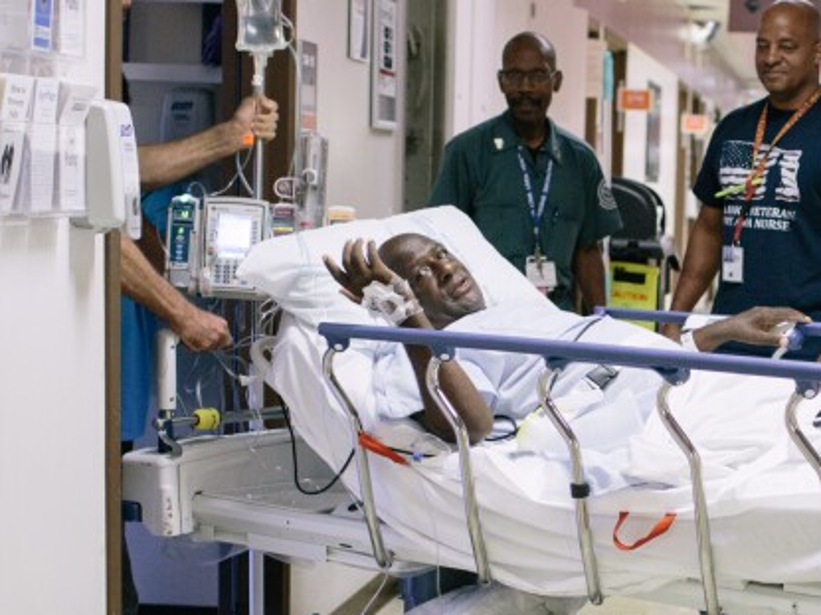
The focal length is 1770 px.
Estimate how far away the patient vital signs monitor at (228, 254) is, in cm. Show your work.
Opposite edges: (233, 197), (233, 298)
True span ≈ 20.4 cm
Span in pixels = 298 − 197 = 101 px
Depth = focal length × true span / span in pixels = 1770 × 20.4 / 101 = 357.5 cm
